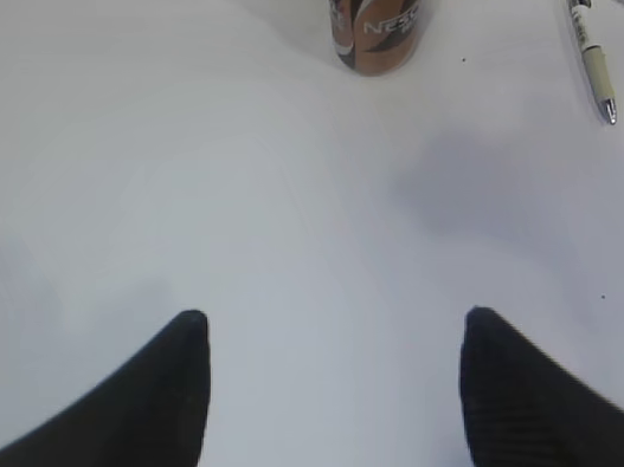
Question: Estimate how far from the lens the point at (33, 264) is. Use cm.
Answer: approximately 39.2 centimeters

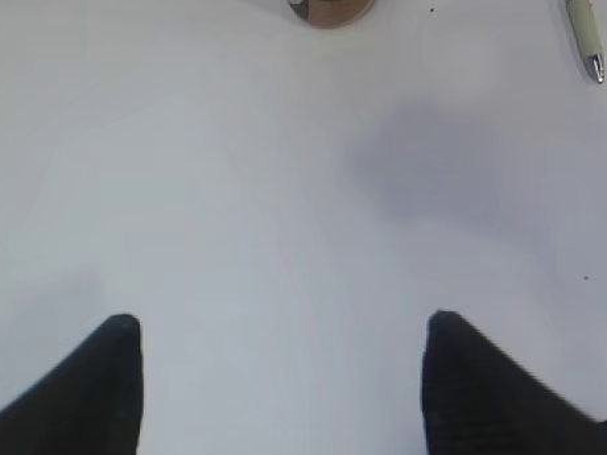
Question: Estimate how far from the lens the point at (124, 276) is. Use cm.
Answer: approximately 37.0 centimeters

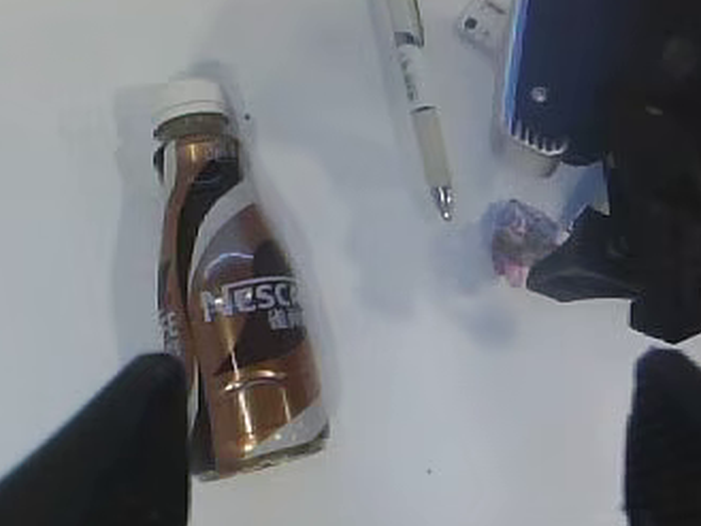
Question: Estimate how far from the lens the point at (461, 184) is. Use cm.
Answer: approximately 50.5 centimeters

